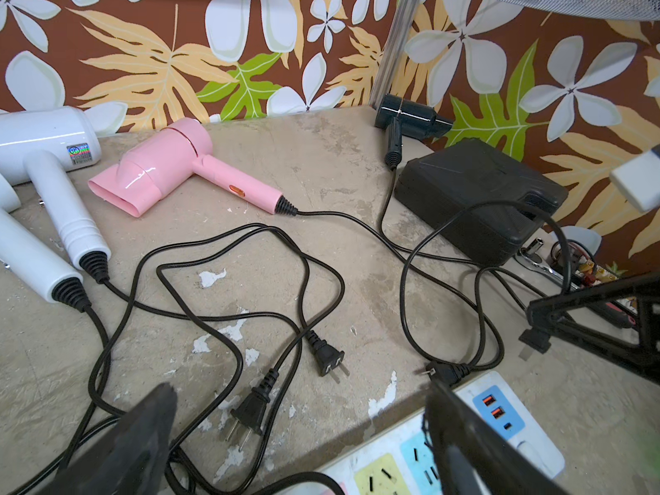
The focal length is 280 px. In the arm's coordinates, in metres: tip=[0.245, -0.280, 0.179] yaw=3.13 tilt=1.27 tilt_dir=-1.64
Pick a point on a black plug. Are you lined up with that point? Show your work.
Black plug: pixel (248, 414)
Going straight down, the gripper lands at: (264, 481)
Error right in the picture ≈ -0.017 m
Error up in the picture ≈ 0.037 m
Picture right, in the arm's axes = (cos(yaw), sin(yaw)) = (cos(3.13), sin(3.13)) = (-1.000, 0.012)
Picture up, in the arm's axes = (-sin(yaw), cos(yaw)) = (-0.012, -1.000)
Move = error right * picture right + error up * picture up = -0.017 * (-1.000, 0.012) + 0.037 * (-0.012, -1.000) = (0.017, -0.037) m
New position = tip + move = (0.245, -0.280) + (0.017, -0.037) = (0.262, -0.317) m
Distance to move = sqrt(0.017^2 + (-0.037)^2) = 0.041 m
Lined up (within 0.02 m)? 0.041 >= 0.02, so no
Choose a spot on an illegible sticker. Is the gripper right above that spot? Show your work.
Illegible sticker: pixel (79, 152)
Going straight down, the gripper lands at: (264, 481)
Error right in the picture ≈ -0.277 m
Error up in the picture ≈ 0.309 m
Picture right, in the arm's axes = (cos(yaw), sin(yaw)) = (cos(3.13), sin(3.13)) = (-1.000, 0.012)
Picture up, in the arm's axes = (-sin(yaw), cos(yaw)) = (-0.012, -1.000)
Move = error right * picture right + error up * picture up = -0.277 * (-1.000, 0.012) + 0.309 * (-0.012, -1.000) = (0.273, -0.312) m
New position = tip + move = (0.245, -0.280) + (0.273, -0.312) = (0.518, -0.592) m
Distance to move = sqrt(0.273^2 + (-0.312)^2) = 0.415 m
Lined up (within 0.02 m)? 0.415 >= 0.02, so no
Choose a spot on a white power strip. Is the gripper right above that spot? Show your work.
White power strip: pixel (390, 466)
Going straight down, the gripper lands at: (264, 481)
Error right in the picture ≈ 0.089 m
Error up in the picture ≈ 0.006 m
Picture right, in the arm's axes = (cos(yaw), sin(yaw)) = (cos(3.13), sin(3.13)) = (-1.000, 0.012)
Picture up, in the arm's axes = (-sin(yaw), cos(yaw)) = (-0.012, -1.000)
Move = error right * picture right + error up * picture up = 0.089 * (-1.000, 0.012) + 0.006 * (-0.012, -1.000) = (-0.089, -0.005) m
New position = tip + move = (0.245, -0.280) + (-0.089, -0.005) = (0.156, -0.285) m
Distance to move = sqrt((-0.089)^2 + (-0.005)^2) = 0.089 m
Lined up (within 0.02 m)? 0.089 >= 0.02, so no
